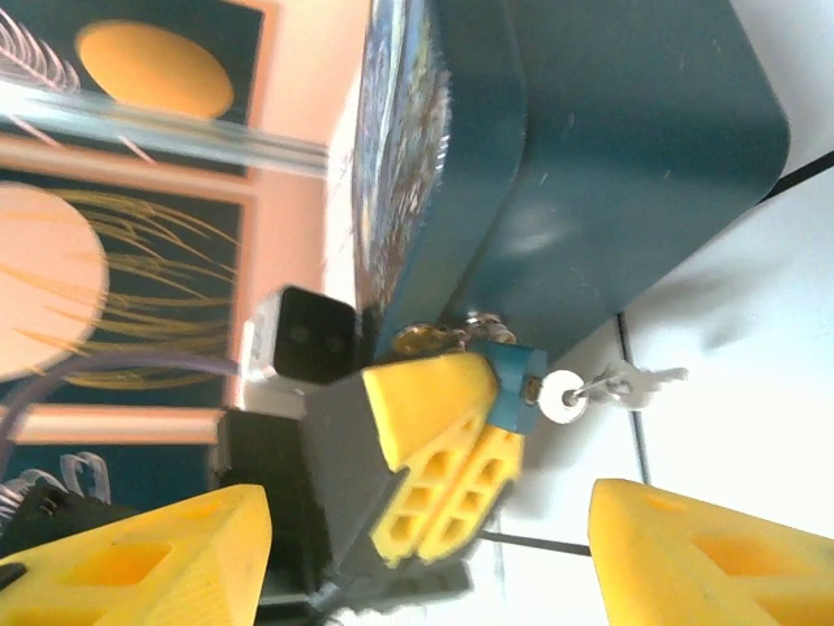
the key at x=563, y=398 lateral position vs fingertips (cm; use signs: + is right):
3.7
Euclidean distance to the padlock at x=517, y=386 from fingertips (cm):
6.0
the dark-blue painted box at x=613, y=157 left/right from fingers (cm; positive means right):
3.4
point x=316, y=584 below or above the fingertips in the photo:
below
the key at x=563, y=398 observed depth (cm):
13.9
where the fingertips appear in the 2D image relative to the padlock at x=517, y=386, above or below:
below
